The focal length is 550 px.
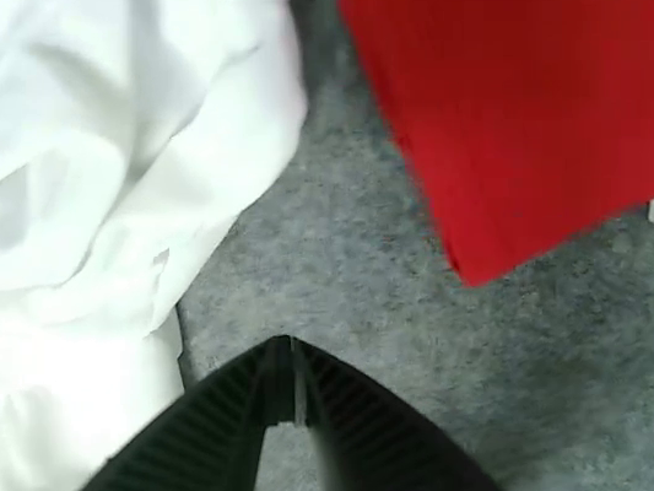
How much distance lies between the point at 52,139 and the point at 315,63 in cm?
8.9

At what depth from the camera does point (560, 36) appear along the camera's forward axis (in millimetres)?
188

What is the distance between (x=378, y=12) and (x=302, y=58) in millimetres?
29

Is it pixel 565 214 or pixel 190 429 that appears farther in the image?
pixel 565 214

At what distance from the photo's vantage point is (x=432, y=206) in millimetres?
205

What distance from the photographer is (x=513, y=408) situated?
0.775 ft

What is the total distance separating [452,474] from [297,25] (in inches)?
6.00

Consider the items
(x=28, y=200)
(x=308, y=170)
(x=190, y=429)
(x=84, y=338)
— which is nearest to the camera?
(x=190, y=429)

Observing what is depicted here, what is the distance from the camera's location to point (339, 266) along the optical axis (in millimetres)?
215

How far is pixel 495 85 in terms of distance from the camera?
19.2 centimetres

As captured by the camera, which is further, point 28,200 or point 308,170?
point 308,170

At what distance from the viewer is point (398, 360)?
0.749 feet

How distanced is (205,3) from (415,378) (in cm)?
16.1

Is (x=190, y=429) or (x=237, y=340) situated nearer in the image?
(x=190, y=429)

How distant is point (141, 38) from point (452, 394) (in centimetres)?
17.8

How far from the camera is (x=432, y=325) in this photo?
0.734 feet

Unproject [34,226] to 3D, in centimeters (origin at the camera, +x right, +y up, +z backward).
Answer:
(-8.1, 0.5, -15.5)

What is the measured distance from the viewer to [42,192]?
0.154m

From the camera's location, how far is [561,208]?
8.13 inches

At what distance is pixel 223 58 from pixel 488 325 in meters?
0.142

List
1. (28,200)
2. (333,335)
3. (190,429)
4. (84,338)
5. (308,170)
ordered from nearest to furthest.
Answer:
1. (190,429)
2. (28,200)
3. (84,338)
4. (308,170)
5. (333,335)

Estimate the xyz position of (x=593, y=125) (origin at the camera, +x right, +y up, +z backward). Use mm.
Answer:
(94, 42, -198)

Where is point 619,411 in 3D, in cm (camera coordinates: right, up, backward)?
(12.5, -7.1, -23.8)
